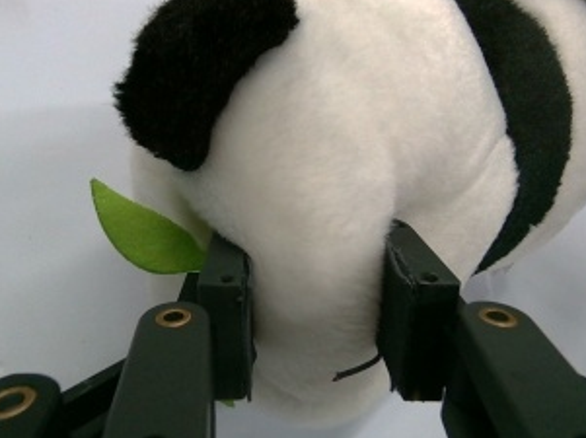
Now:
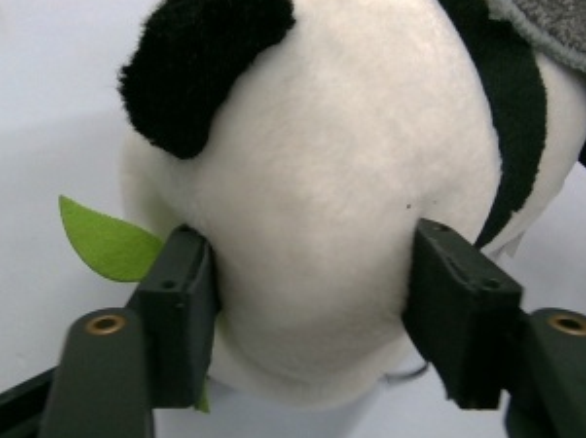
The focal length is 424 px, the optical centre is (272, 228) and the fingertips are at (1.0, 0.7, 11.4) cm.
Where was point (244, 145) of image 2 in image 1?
[240, 154]
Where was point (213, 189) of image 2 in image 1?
[212, 202]
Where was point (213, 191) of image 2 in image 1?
[212, 205]
